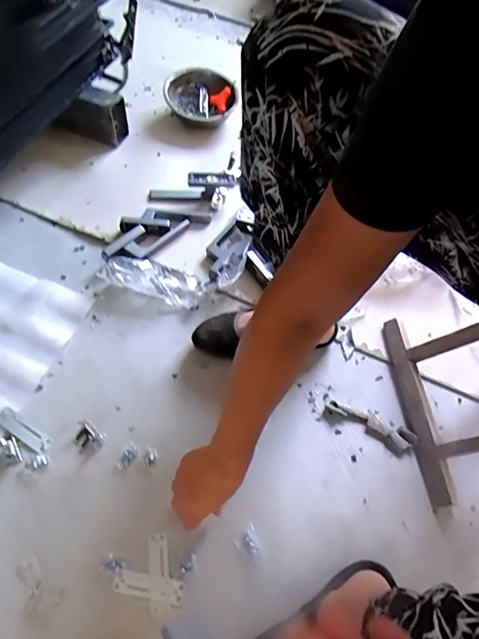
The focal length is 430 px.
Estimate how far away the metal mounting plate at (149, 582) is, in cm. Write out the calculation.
Endpoints: (166, 535), (113, 590)
Actual size ≈ 10.2 cm
Size in the image = sqrt((166 - 113)^2 + (590 - 535)^2) = 76 px
Distance from the camera = focal length * actual size / size in the image = 430 * 10.2 / 76 = 57.7 cm
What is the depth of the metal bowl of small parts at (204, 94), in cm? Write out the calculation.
Endpoints: (163, 95), (238, 95)
Actual size ≈ 18.6 cm
Size in the image = 238 - 163 = 75 px
Distance from the camera = focal length * actual size / size in the image = 430 * 18.6 / 75 = 106.6 cm
